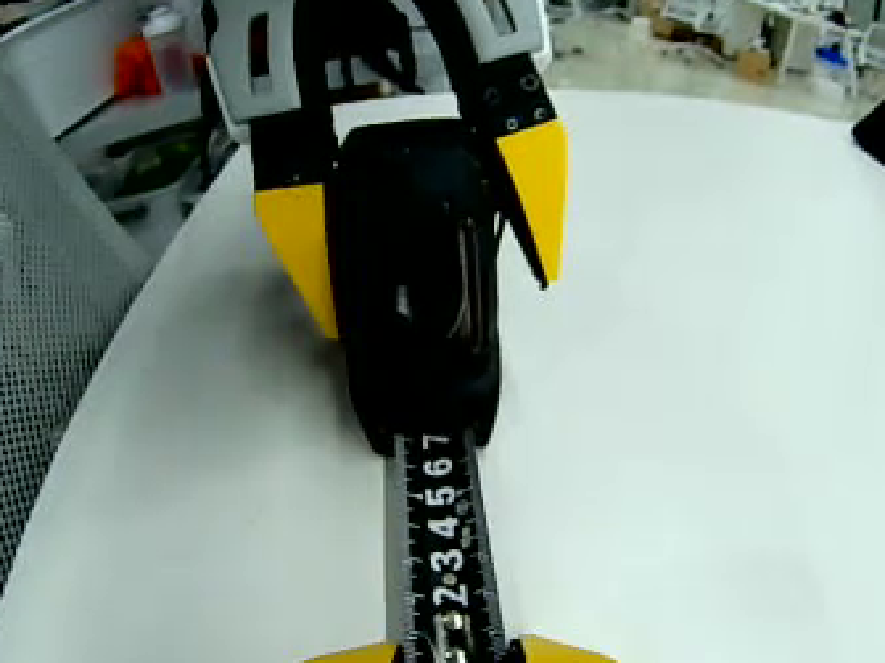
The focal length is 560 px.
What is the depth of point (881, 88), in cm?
314.7
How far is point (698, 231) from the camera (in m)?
0.271
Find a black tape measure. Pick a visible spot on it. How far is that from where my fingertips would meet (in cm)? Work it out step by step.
Where the fingertips would meet: pixel (473, 622), depth ≈ 12.5 cm
Black tape measure: pixel (455, 645), depth ≈ 11.6 cm
Forward = object depth - fingertip depth = 11.6 - 12.5 = -0.9 cm
Right of the fingertips ≈ -0.4 cm
Down from the fingertips ≈ 0.2 cm
Total distance = √(forward² + right² + down²) = √((-0.9)² + (-0.4)² + 0.2²) = 1.0 cm
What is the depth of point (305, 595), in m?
0.139
